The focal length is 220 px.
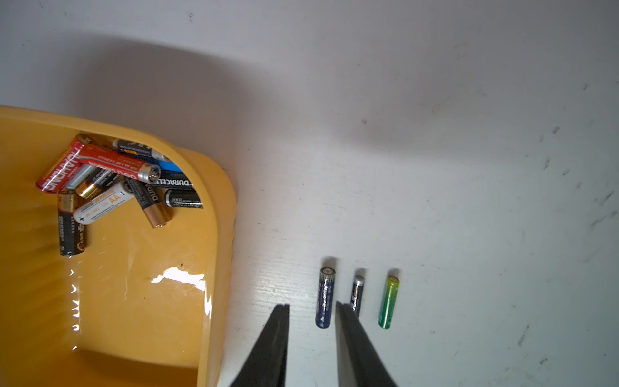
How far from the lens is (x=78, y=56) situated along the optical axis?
0.166 meters

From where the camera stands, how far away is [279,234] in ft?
0.606

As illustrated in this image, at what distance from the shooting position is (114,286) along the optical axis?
19.3 cm

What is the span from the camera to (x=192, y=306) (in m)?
0.194

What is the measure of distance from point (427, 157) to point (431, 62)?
0.217 ft

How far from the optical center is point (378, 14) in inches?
6.27

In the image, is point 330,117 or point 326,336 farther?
point 326,336

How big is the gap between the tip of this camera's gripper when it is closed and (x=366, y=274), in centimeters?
10.8

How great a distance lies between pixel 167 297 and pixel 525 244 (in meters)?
0.314

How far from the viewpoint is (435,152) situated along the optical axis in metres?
0.173

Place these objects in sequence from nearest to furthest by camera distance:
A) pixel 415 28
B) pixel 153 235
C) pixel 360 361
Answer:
pixel 360 361 → pixel 415 28 → pixel 153 235

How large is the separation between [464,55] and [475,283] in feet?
0.575

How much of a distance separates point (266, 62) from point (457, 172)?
171mm

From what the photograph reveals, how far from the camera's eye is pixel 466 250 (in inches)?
7.30

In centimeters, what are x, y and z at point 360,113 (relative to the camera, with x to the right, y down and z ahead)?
(4.1, -5.7, 16.9)

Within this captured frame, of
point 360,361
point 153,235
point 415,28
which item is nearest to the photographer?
point 360,361

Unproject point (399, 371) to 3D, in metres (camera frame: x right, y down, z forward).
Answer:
(0.087, 0.158, 0.205)

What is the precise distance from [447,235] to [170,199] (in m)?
0.226

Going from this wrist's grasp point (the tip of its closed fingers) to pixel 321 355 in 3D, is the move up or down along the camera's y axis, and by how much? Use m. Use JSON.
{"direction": "down", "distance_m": 0.092}

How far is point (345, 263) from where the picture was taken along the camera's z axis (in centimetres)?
18.8

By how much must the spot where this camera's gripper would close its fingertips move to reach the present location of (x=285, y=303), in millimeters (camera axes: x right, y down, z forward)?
(-22, 43, 100)

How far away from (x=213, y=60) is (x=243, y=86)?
0.028 m

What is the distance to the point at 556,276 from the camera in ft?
0.617

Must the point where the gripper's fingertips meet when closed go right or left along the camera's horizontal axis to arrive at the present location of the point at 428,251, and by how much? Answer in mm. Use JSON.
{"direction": "right", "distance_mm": 102}

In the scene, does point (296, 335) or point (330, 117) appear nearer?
point (330, 117)

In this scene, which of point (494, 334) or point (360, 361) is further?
point (494, 334)

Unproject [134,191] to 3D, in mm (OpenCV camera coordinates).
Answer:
(-133, 0, 165)
